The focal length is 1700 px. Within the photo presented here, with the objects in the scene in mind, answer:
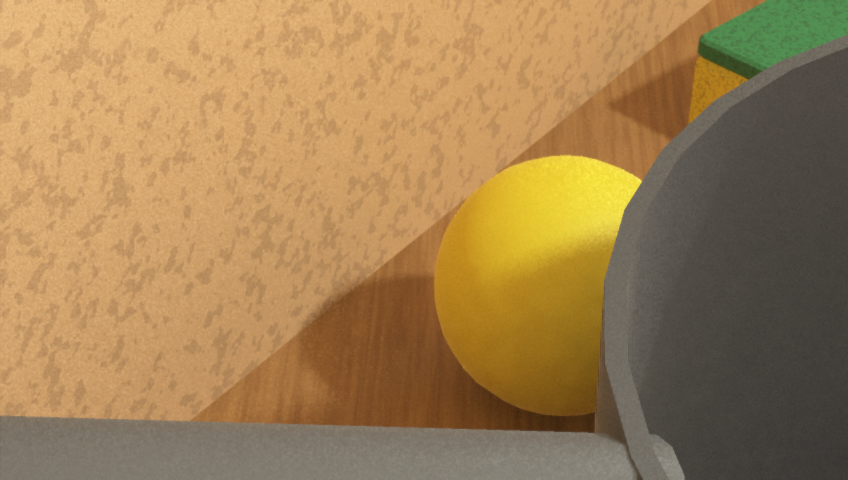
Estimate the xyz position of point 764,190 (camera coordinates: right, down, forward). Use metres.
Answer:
(0.058, -0.008, 0.289)

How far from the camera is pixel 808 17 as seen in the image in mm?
469

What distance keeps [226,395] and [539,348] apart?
0.078 m

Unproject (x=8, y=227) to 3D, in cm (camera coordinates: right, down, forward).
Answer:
(-7.5, -0.2, 30.5)

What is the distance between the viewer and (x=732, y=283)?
0.295 metres

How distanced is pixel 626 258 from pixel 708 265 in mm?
53

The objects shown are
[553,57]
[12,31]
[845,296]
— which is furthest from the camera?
[553,57]

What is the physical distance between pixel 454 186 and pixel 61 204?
147mm

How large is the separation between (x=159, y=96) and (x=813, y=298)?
0.425 ft

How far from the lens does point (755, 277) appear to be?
301 millimetres

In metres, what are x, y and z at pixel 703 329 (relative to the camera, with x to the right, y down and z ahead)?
(0.048, 0.015, 0.294)

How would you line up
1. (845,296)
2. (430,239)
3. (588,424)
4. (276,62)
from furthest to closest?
(430,239) → (588,424) → (276,62) → (845,296)

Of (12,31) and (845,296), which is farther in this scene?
(845,296)

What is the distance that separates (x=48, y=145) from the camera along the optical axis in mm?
306

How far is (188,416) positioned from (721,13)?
0.787ft

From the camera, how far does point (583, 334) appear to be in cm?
34.6

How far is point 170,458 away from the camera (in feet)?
0.618

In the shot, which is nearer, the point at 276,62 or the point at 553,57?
the point at 276,62

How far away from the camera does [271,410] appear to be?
38.0cm

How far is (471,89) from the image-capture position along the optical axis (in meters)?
0.429

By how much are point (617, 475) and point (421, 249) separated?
231 millimetres

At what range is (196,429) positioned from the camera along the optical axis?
7.64 inches
